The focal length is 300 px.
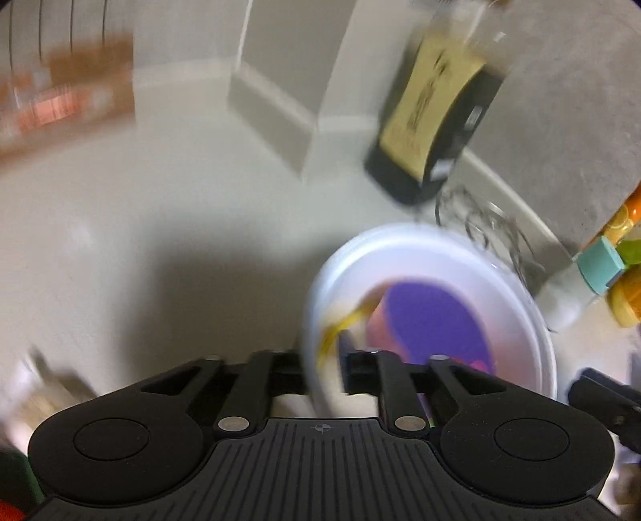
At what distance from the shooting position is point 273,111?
29.7 cm

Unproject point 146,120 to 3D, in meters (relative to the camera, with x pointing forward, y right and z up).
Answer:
(0.296, -0.219, 0.178)

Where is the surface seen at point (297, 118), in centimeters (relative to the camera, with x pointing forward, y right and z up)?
(27.4, -2.3, 14.4)

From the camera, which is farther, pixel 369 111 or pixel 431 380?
pixel 369 111

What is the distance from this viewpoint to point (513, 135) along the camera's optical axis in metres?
0.284

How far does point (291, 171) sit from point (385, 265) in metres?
0.185

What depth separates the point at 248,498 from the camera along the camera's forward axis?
0.037 metres

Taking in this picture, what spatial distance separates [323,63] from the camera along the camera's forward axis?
231 millimetres

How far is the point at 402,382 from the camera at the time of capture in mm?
76

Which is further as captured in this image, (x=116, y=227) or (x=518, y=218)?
(x=518, y=218)

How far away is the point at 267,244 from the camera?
0.761 ft

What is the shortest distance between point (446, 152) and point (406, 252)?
16.3cm

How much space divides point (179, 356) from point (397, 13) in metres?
0.329

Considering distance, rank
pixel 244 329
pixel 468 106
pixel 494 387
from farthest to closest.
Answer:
pixel 468 106 → pixel 244 329 → pixel 494 387

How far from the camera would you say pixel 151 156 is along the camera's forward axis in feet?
0.850

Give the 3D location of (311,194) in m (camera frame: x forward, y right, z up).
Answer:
(0.285, -0.009, 0.066)

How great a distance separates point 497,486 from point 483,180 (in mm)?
372

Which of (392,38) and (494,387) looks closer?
(494,387)

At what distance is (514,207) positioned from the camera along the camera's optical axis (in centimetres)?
30.9

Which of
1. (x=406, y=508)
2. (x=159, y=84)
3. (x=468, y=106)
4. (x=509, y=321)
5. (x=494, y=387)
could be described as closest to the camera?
(x=406, y=508)

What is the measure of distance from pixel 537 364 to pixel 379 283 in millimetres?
108

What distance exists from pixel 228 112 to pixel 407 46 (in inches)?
9.41

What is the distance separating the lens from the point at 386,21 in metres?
0.201
